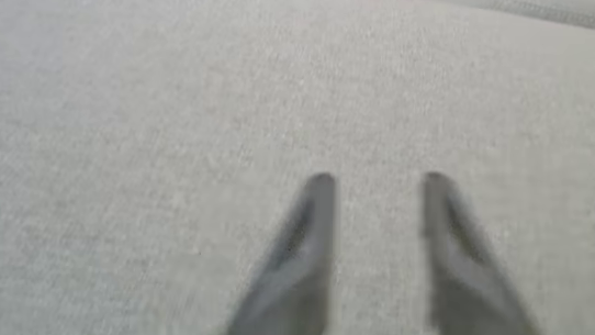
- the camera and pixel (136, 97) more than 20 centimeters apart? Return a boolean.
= true
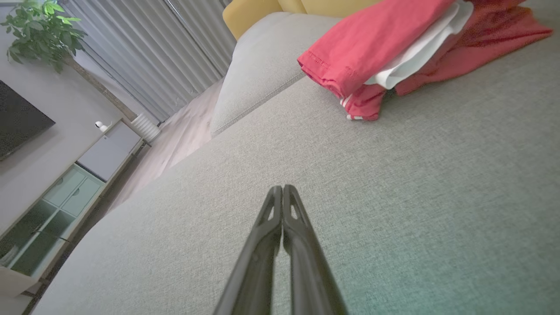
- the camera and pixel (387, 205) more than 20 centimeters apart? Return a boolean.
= false
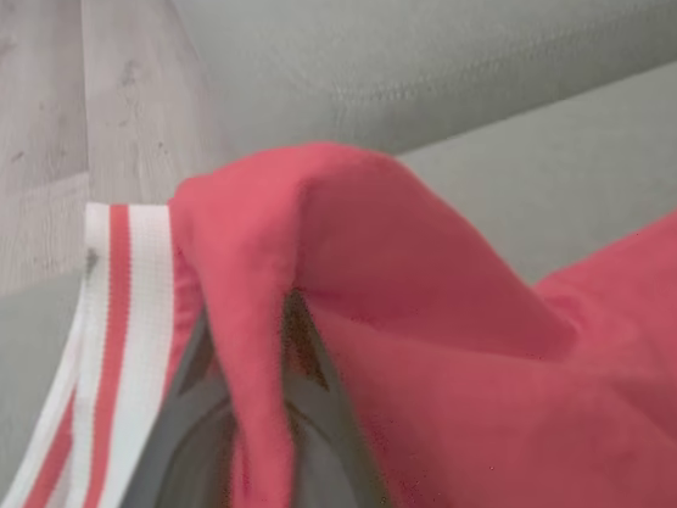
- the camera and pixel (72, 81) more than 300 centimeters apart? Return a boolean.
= false
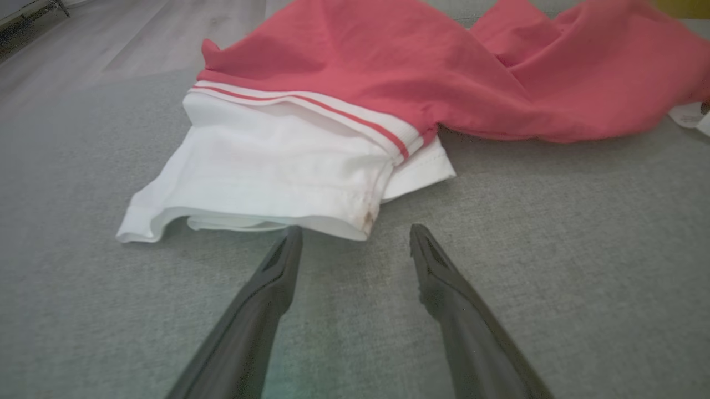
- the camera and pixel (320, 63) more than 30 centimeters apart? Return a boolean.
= false
